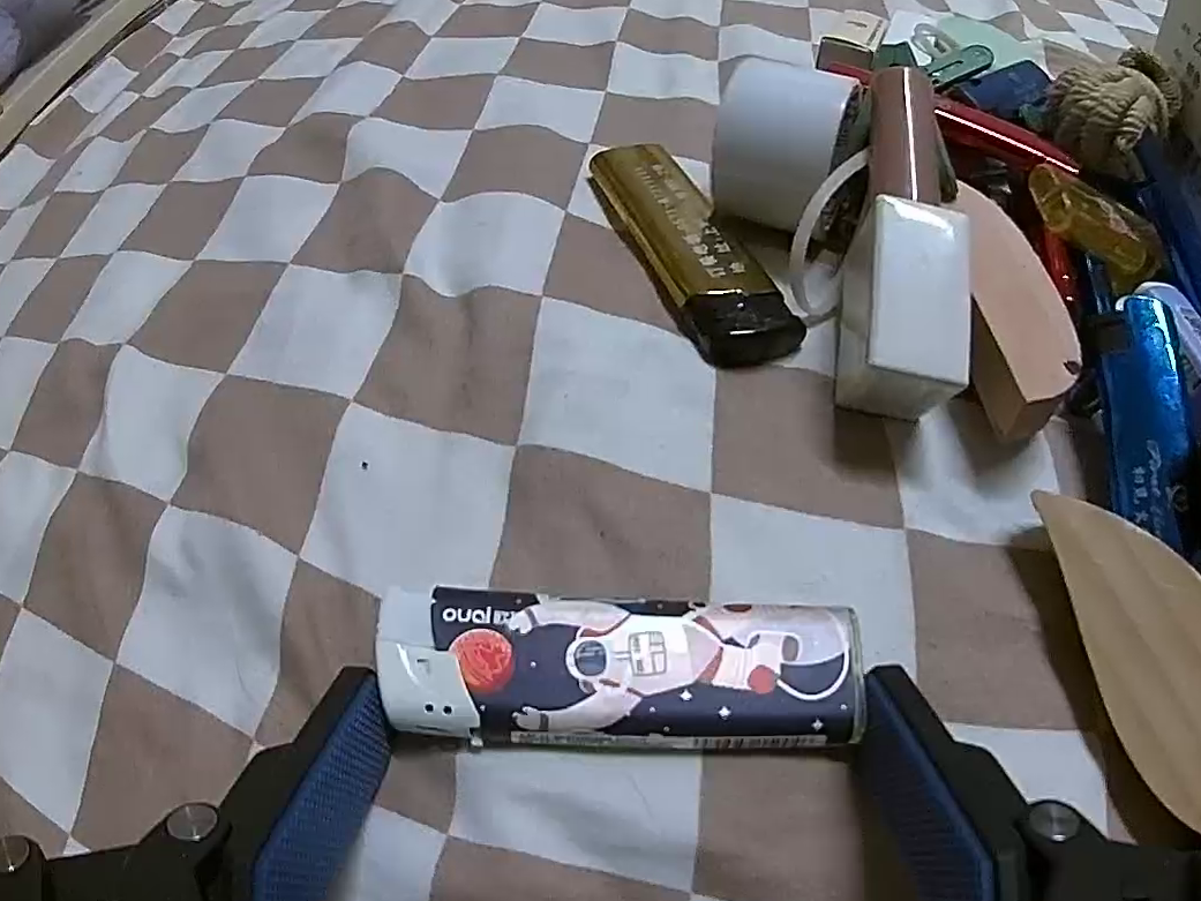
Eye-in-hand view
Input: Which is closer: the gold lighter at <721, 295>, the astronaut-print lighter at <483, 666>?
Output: astronaut-print lighter
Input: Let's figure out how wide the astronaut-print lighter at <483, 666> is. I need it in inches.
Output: 0.9
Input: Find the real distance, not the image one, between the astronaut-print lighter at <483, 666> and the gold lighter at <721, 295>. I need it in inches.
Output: 3.8
